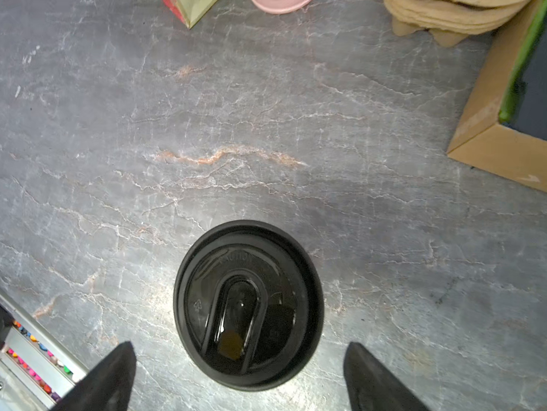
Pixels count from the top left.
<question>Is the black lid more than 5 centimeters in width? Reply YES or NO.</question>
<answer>YES</answer>
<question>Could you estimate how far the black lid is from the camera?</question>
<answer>About 13.6 centimeters from the camera.</answer>
